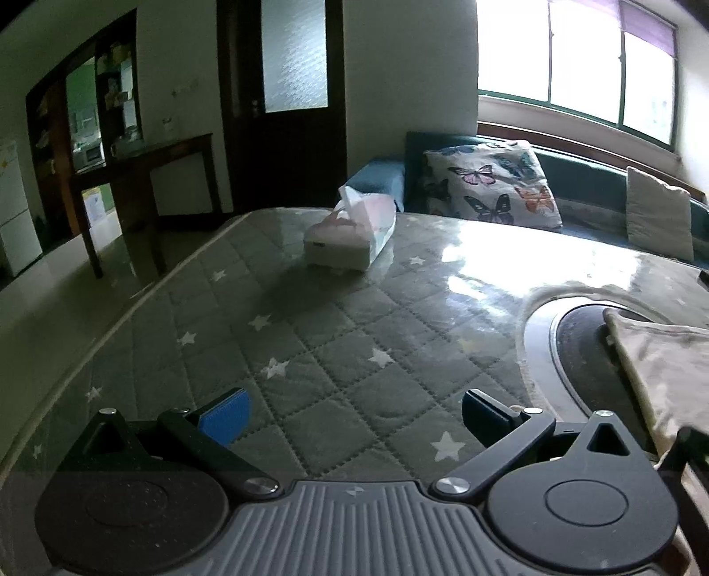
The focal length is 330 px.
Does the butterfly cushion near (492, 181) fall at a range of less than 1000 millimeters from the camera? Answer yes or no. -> no
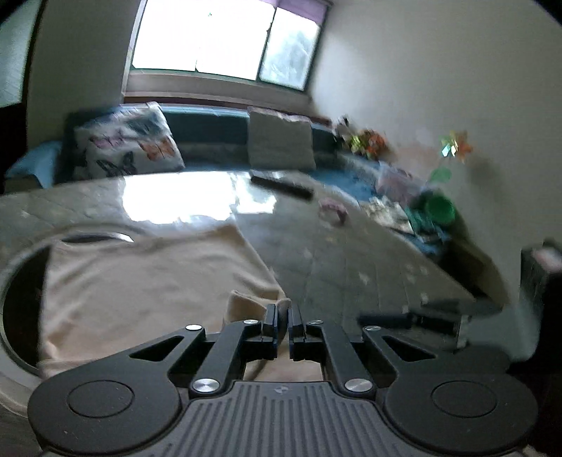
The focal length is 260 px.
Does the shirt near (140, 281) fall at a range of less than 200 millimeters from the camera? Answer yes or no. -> no
